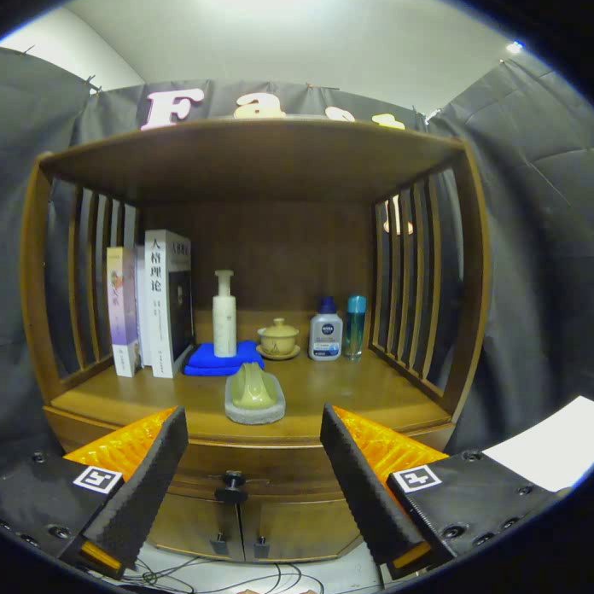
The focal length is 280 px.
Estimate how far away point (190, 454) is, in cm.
26.5
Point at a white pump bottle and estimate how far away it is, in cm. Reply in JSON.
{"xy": [224, 303], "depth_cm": 50.1}
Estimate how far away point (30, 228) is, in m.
0.256
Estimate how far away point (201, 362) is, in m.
0.449
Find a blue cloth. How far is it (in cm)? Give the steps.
Location: (205, 364)
Endpoints: (187, 361), (261, 357)
Size in the image = sqrt((261 - 187)^2 + (361 - 357)^2) = 74 px
True size ≈ 12.8 cm
Distance = focal length * true size / size in the image = 280 * 12.8 / 74 = 48.4 cm
